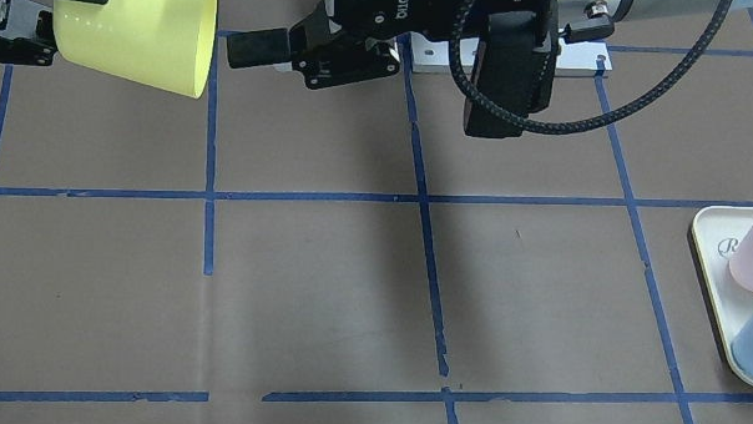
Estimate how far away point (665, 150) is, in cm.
103.2
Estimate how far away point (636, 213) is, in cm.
98.3
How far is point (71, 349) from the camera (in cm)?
87.1
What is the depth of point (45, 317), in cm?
89.0
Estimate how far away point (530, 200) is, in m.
0.987
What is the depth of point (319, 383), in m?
0.865
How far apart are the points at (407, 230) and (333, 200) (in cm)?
8.9
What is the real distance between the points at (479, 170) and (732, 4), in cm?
53.1
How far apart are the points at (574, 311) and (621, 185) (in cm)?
18.2
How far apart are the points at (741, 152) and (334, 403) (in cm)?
59.3
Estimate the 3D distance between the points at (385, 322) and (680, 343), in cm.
30.7
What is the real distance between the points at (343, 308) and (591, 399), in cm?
26.3
